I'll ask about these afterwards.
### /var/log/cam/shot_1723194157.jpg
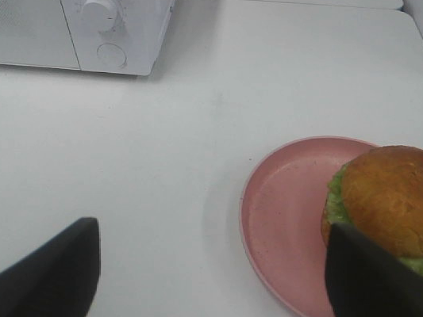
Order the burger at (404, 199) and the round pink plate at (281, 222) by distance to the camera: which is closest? The burger.
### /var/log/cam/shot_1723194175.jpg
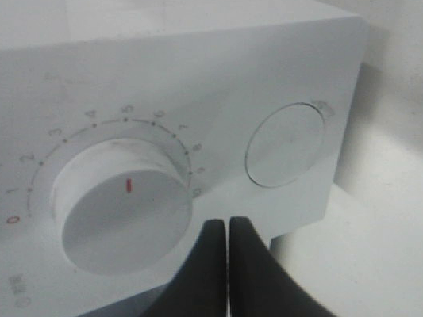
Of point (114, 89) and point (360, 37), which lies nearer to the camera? Point (114, 89).
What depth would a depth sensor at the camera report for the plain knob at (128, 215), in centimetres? 10.5 centimetres.
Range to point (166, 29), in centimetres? 10.7 centimetres.
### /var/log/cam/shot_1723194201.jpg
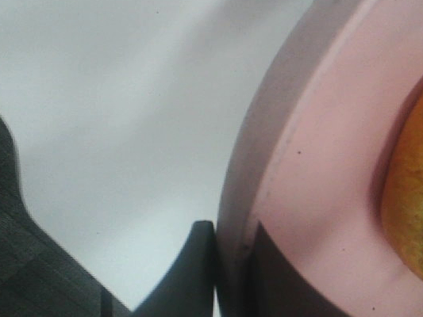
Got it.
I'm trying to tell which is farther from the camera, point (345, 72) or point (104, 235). Point (104, 235).
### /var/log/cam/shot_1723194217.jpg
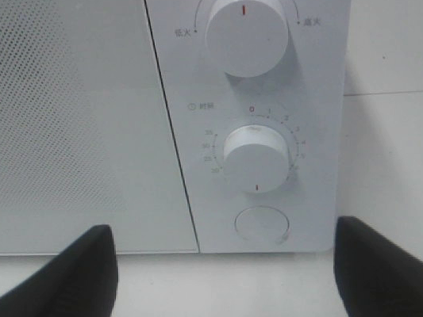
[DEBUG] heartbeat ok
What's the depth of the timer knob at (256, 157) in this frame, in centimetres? 21.0 centimetres.
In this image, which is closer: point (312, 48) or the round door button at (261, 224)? Point (312, 48).
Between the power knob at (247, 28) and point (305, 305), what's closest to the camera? The power knob at (247, 28).
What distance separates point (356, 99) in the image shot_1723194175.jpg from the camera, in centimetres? 16.5 centimetres.
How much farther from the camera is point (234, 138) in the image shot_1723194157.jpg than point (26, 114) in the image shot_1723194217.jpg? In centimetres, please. 23.7 centimetres.
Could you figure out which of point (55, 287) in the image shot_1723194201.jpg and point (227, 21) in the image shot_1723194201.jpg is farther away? Point (55, 287) in the image shot_1723194201.jpg.
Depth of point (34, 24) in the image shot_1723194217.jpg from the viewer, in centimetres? 19.4 centimetres.
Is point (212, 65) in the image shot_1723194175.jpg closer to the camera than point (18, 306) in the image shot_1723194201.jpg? Yep.
